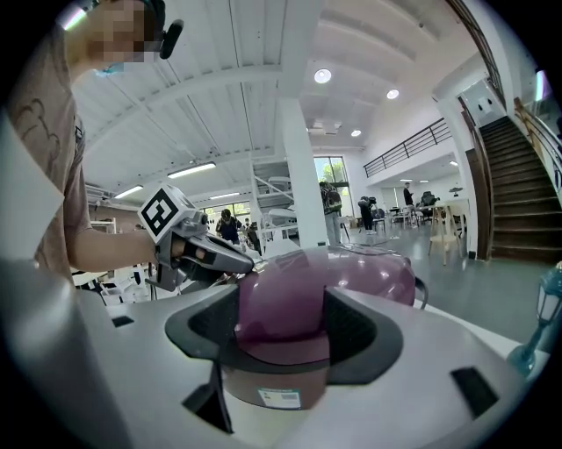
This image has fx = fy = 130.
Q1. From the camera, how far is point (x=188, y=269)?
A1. 18.7 cm

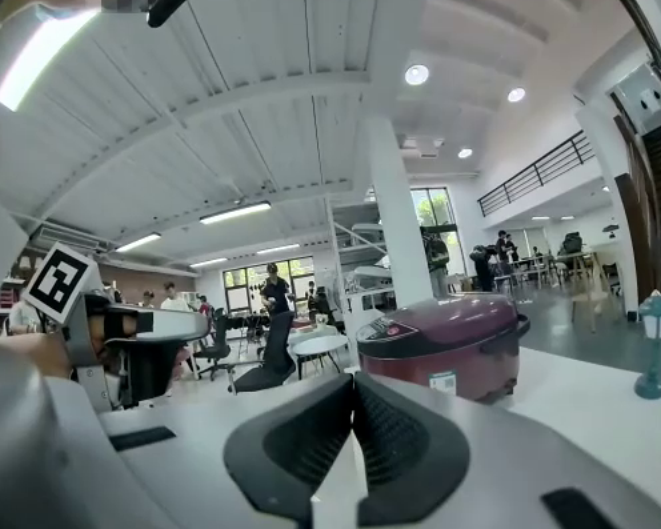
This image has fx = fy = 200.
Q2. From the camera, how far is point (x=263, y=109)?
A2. 175.8 cm

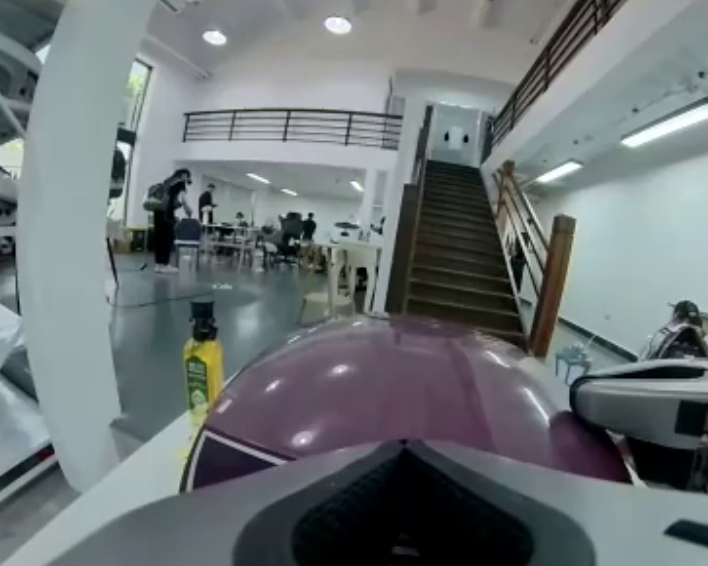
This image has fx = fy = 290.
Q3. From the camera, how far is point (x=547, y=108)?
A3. 260.8 cm

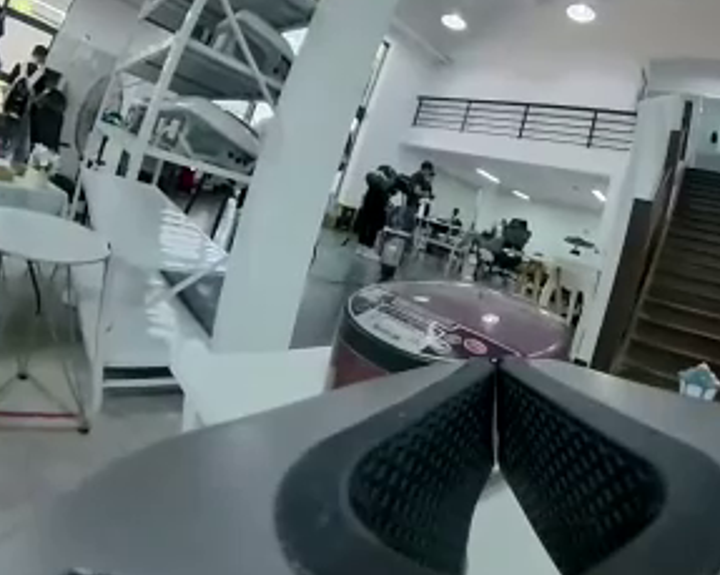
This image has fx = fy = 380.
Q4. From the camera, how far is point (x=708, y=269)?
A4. 279.9 cm

